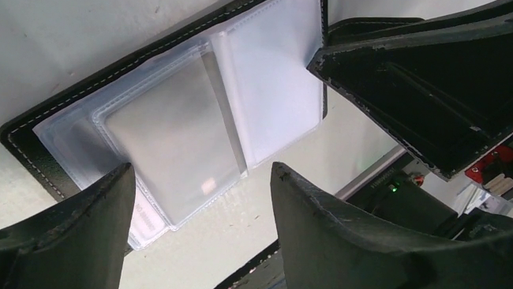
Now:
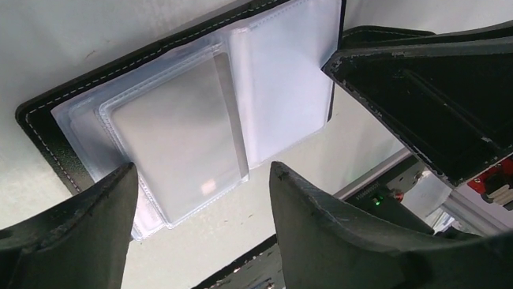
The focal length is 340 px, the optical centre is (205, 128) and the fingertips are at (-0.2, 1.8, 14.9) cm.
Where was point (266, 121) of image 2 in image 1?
[259, 121]
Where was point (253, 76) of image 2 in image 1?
[238, 79]
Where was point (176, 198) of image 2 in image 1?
[177, 199]
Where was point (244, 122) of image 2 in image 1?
[237, 122]
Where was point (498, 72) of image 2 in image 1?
[478, 58]
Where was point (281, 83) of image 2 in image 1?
[265, 85]
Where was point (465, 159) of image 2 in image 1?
[459, 149]
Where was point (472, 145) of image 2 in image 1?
[465, 134]
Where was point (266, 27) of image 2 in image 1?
[244, 29]
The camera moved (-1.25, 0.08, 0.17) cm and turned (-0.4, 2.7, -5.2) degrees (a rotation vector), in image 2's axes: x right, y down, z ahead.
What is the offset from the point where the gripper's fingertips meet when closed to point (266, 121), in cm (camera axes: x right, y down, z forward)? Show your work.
Match in image 1: (259, 121)
Lens distortion: small
With the camera's turn undone = (259, 121) rotated by (0.4, -2.7, 5.2) degrees = (243, 123)
Shift in x = 243 - 266 = -23 px
Pixels from centre = 243 - 205 = 38 px
Depth = (focal length * move right - pixels from centre * move ahead) / shift = (340 * (-1.25) - 38 * 0.17) / (-23) = (-425 - 6.46) / (-23) = -431.46 / (-23) = 18.8 cm
Right of the camera = (x - centre x) * depth / focal length = (266 - 205) * 18.8 / 340 = 3.4 cm
Down from the camera = (y - centre y) * depth / focal length = (121 - 128) * 18.8 / 340 = -0.4 cm
Offset = (right, down, depth) - fingertips = (3.4, -0.4, 18.8) - (-0.2, 1.8, 14.9) = (3.6, -2.2, 3.9) cm
If I closed now, would that point be between the fingertips? no
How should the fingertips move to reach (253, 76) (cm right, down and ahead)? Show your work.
Match in image 1: (238, 79)
Lens distortion: small
With the camera's turn undone = (238, 79) rotated by (0.4, -2.7, 5.2) degrees = (226, 79)
Shift in x = 226 - 253 = -27 px
Pixels from centre = 226 - 205 = 21 px
Depth = (focal length * move right - pixels from centre * move ahead) / shift = (340 * (-1.25) - 21 * 0.17) / (-27) = (-425 - 3.57) / (-27) = -428.57 / (-27) = 15.9 cm
Right of the camera = (x - centre x) * depth / focal length = (253 - 205) * 15.9 / 340 = 2.2 cm
Down from the camera = (y - centre y) * depth / focal length = (76 - 128) * 15.9 / 340 = -2.4 cm
Offset = (right, down, depth) - fingertips = (2.2, -2.4, 15.9) - (-0.2, 1.8, 14.9) = (2.4, -4.2, 1.0) cm
If I closed now, would that point be between the fingertips? no
